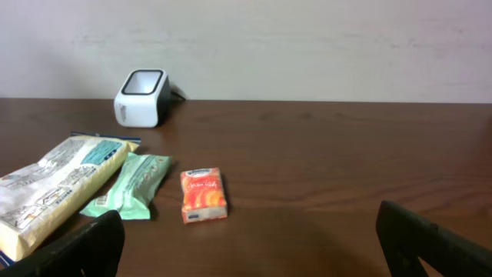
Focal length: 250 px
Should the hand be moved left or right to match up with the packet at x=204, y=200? left
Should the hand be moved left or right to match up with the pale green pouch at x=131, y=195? left
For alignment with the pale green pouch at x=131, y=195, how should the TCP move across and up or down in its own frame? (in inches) left 5.3, down 4.4
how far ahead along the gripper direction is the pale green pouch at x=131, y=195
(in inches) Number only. 6.5
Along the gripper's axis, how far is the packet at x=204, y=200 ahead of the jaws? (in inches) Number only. 6.4
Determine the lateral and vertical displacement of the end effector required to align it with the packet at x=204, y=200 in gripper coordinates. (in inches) left 1.9, down 4.6
